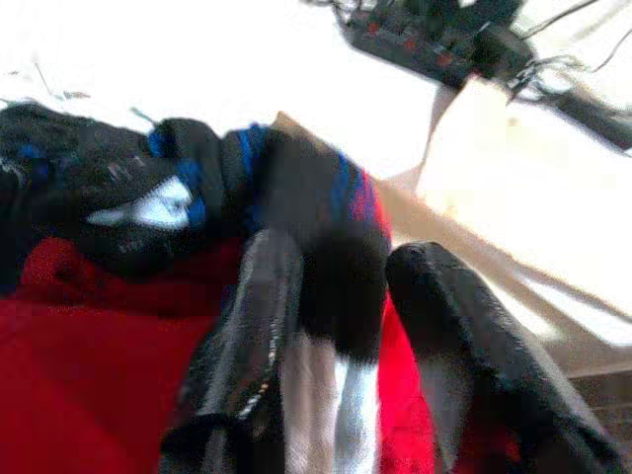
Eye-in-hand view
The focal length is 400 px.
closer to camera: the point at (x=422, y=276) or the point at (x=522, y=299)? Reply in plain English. Between the point at (x=422, y=276) and the point at (x=522, y=299), the one more in the foreground is the point at (x=422, y=276).
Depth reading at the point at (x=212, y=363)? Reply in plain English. From the viewpoint of this photo, the point at (x=212, y=363) is 6.0 centimetres away.
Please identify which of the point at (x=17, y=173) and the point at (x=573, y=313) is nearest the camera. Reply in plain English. The nearer to the camera, of the point at (x=17, y=173) and the point at (x=573, y=313), is the point at (x=17, y=173).
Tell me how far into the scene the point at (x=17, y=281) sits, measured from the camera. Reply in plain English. The point at (x=17, y=281) appears at a camera distance of 14.0 centimetres.
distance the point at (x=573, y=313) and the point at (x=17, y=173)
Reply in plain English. Between the point at (x=573, y=313) and the point at (x=17, y=173), the distance is 35.6 centimetres.
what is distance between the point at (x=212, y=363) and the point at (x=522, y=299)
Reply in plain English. Measured in 3D, the distance from the point at (x=212, y=363) to the point at (x=522, y=299) is 28.8 centimetres.
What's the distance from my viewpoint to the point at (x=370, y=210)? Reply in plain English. Along the camera's viewing axis, the point at (x=370, y=210) is 13.5 centimetres out.
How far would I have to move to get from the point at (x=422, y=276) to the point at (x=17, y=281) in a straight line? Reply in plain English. distance from the point at (x=422, y=276) to the point at (x=17, y=281) is roughly 13.9 centimetres
